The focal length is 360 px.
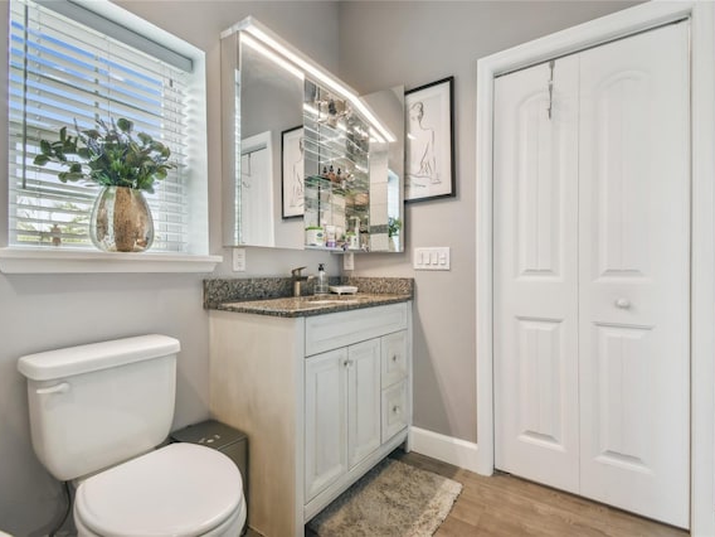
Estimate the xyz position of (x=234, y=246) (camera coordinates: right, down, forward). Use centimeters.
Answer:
(-58, -11, 171)

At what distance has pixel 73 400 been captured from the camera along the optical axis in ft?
3.69

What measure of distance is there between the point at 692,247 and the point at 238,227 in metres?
1.94

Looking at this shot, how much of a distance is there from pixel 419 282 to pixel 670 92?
1.41 meters

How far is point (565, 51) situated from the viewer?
166 centimetres

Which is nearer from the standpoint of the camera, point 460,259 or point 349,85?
point 460,259

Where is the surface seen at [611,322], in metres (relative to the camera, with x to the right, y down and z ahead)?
(1.16, 0.24, 1.58)

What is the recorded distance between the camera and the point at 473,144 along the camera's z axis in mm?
1900

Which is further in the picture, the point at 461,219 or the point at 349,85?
the point at 349,85

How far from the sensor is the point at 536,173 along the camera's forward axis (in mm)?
1756

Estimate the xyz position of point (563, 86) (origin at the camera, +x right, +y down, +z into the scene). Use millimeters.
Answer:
(992, -875, 1680)

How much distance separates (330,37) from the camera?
2.40 metres

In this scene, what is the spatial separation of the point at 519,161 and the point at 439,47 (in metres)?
0.82

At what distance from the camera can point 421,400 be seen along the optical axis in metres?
2.08

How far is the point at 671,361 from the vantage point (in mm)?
1460

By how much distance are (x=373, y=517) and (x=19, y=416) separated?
4.39ft

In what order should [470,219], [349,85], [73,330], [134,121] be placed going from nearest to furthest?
[73,330] < [134,121] < [470,219] < [349,85]

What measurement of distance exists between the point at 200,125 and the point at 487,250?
1.52 metres

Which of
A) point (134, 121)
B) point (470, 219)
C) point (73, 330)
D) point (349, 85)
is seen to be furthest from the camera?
point (349, 85)

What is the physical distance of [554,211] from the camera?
5.62ft

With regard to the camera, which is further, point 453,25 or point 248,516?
point 453,25

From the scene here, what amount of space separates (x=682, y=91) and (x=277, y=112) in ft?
5.94

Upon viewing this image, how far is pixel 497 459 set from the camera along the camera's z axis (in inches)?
73.9
